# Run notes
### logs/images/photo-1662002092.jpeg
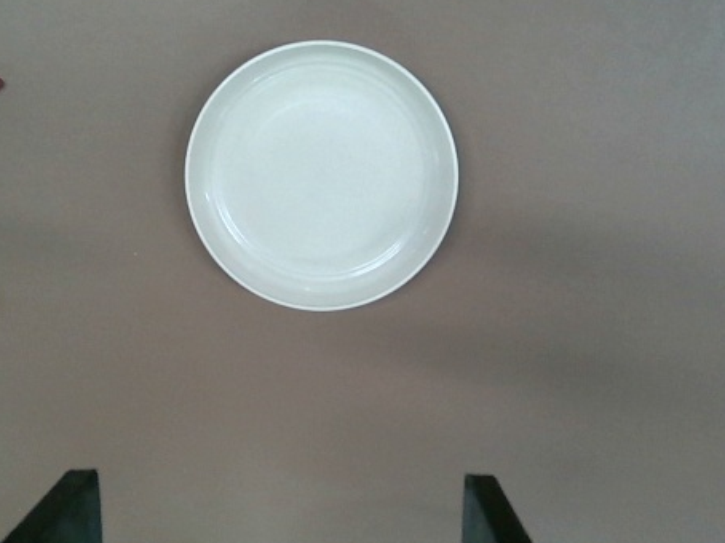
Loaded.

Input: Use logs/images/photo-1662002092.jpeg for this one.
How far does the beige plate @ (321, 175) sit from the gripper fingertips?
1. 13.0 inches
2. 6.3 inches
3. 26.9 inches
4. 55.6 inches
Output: 1.
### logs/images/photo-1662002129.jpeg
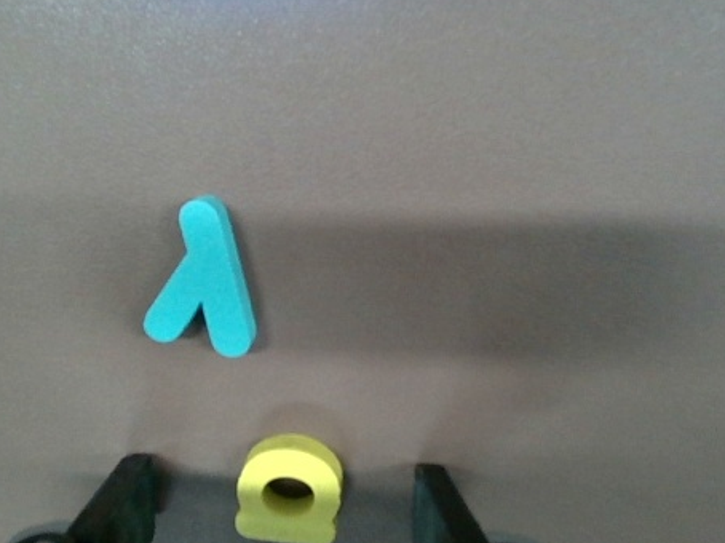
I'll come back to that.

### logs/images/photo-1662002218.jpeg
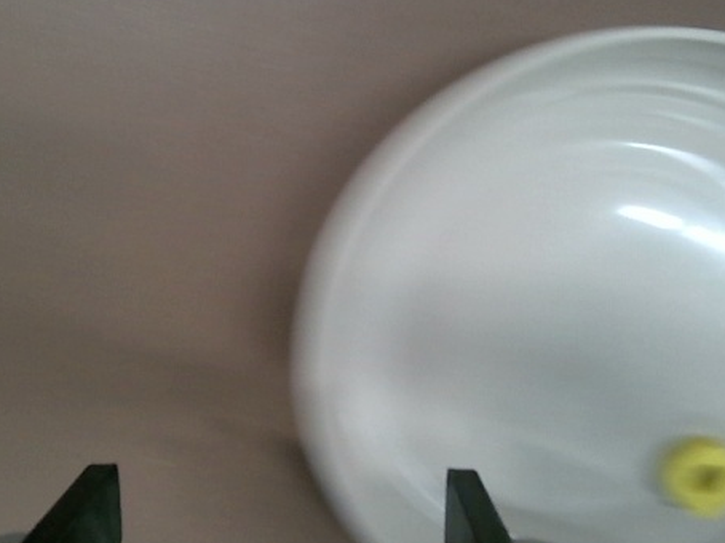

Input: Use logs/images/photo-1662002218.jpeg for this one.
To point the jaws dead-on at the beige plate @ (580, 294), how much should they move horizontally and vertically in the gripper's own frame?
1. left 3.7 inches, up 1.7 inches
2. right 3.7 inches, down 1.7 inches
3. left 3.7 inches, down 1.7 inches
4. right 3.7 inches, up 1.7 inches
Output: 4.
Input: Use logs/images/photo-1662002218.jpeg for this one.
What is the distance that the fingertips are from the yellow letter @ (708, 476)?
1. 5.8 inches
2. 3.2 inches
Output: 1.
